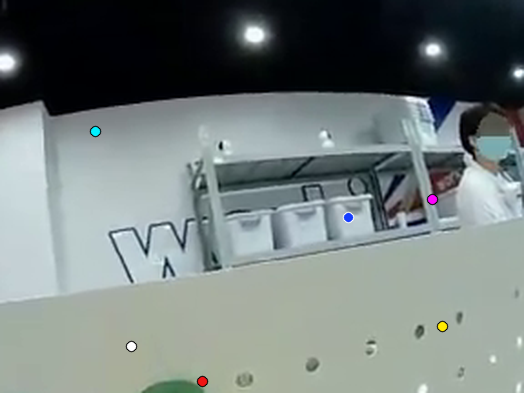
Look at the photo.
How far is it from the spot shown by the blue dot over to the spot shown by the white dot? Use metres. 2.29m
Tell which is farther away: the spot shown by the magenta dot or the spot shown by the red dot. The spot shown by the magenta dot is the more distant one.
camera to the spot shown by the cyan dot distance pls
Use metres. Roughly 2.63m.
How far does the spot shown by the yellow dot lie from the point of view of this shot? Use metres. Looks like 0.15m.
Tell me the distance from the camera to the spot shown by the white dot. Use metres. I'd say 0.11m.
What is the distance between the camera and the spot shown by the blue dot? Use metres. Somewhere near 2.33m.
